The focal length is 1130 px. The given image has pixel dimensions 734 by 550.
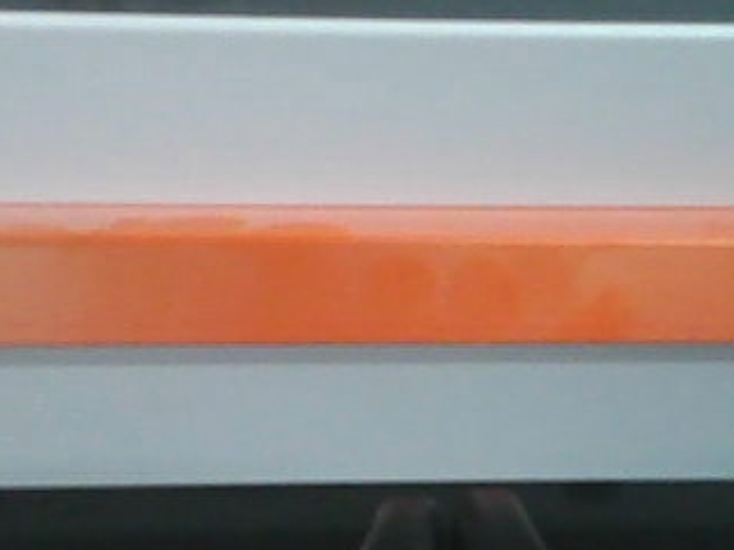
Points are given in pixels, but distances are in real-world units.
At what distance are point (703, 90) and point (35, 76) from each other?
0.131 m

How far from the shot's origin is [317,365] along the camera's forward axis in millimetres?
241

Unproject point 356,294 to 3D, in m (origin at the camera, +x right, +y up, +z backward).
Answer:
(-0.002, -0.004, -0.216)

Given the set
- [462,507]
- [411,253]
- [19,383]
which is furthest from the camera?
[19,383]

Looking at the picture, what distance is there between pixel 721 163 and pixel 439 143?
59mm

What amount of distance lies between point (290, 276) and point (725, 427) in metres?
0.103

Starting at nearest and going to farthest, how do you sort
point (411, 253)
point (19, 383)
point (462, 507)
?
point (462, 507) < point (411, 253) < point (19, 383)

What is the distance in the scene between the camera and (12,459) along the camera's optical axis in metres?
0.250

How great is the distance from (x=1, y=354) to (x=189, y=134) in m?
0.061

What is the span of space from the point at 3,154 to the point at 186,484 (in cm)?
7.8

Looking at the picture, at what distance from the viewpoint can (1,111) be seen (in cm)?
22.7

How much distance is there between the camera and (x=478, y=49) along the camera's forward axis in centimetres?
22.3

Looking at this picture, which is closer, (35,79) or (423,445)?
(35,79)

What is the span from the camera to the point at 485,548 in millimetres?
101

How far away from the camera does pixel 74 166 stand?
9.10 inches

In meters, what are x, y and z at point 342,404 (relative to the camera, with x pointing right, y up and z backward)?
(-0.005, -0.028, -0.244)

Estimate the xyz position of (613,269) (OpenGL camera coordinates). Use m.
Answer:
(0.047, 0.001, -0.215)

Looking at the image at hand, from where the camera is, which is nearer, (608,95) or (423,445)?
(608,95)

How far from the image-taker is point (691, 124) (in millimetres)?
229

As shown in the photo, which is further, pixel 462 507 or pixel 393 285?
pixel 393 285

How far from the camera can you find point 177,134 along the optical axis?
229 mm

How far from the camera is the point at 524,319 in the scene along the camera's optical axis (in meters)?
0.218

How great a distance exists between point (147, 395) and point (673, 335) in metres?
0.110
